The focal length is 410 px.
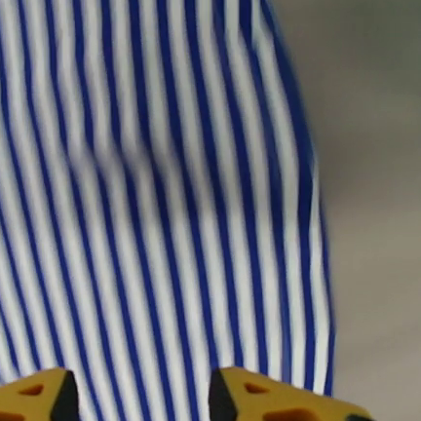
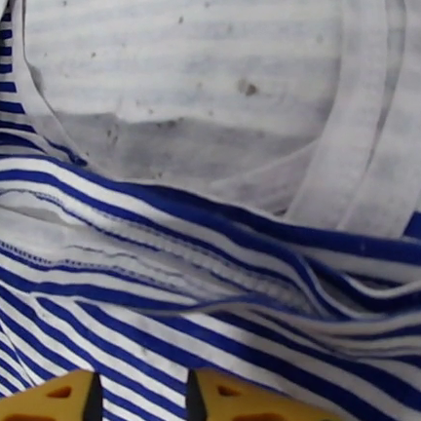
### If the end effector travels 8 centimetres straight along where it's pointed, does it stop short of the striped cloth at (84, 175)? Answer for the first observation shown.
No.

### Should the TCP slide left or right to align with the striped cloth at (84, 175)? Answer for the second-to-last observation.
In the photo, the striped cloth at (84, 175) is found to the left of the gripper.

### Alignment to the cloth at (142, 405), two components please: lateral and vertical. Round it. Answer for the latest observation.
You point straight at the cloth at (142, 405) after moving 1 centimetre left and 4 centimetres down.

